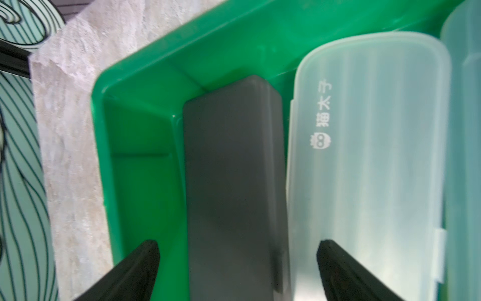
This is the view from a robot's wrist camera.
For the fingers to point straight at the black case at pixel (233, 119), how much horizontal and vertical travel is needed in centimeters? 0.3 centimeters left and 5.5 centimeters up.
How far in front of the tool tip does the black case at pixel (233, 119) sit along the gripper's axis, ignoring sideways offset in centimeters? About 4.5 centimeters.
